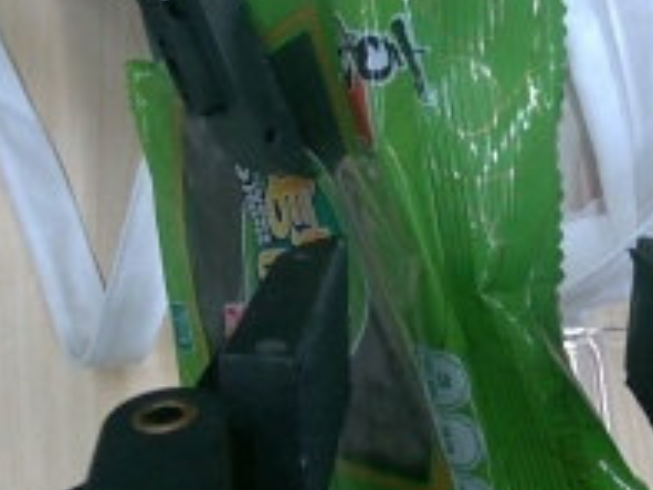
Q: Camera distance of the surface at (303, 240)? Reply in plain English.
A: The surface at (303, 240) sits 5.7 inches from the camera.
Q: The surface at (465, 259) is how far from the camera? Reply in plain English.
A: The z-distance from the camera to the surface at (465, 259) is 3.9 inches.
Q: What depth does the camera see the surface at (386, 458) at? Reply in plain English.
A: From the lens, the surface at (386, 458) is about 5.0 inches away.
Q: Okay, the surface at (207, 97) versus the surface at (74, 481): which one's closer to the camera? Reply in plain English.
A: In the comparison between the surface at (207, 97) and the surface at (74, 481), the closer to the camera is the surface at (207, 97).
